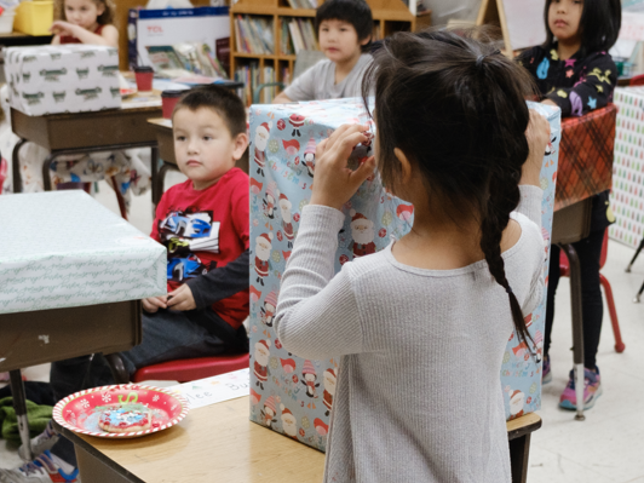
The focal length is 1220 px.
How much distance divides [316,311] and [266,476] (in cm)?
42

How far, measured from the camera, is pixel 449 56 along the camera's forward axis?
1.43m

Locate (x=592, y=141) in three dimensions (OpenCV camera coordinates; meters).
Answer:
(0.78, -0.29, 3.52)

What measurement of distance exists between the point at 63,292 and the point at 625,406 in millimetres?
2093

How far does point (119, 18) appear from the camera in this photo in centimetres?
940

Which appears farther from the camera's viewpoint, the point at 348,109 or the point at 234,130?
the point at 234,130

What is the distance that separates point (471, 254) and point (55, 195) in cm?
162

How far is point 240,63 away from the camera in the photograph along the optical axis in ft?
27.1

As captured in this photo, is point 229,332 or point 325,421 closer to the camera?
point 325,421

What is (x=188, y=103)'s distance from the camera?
3.24 m

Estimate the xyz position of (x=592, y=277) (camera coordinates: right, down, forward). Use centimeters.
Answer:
(86, 12, 385)

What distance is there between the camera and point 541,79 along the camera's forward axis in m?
3.78

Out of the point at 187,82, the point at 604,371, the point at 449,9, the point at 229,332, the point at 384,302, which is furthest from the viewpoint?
the point at 449,9

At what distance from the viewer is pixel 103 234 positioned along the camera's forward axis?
262cm

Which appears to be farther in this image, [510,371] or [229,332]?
[229,332]

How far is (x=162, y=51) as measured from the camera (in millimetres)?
8185

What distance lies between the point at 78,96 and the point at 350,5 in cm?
114

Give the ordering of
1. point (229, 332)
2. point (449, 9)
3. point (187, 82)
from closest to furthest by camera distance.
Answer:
1. point (229, 332)
2. point (187, 82)
3. point (449, 9)

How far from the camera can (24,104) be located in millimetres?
4708

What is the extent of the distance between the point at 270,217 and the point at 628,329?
10.2ft

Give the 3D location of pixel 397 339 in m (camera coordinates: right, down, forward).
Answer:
(0.09, 0.12, 1.46)

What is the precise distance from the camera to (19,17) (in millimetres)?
8157

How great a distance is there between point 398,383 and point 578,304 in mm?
2370
